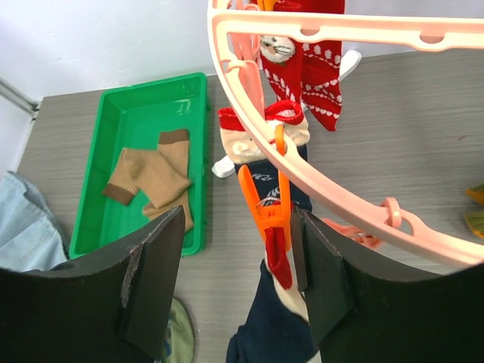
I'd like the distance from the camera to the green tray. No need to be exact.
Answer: ~69 cm
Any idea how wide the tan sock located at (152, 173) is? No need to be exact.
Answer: ~7 cm
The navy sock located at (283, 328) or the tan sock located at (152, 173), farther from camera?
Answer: the tan sock
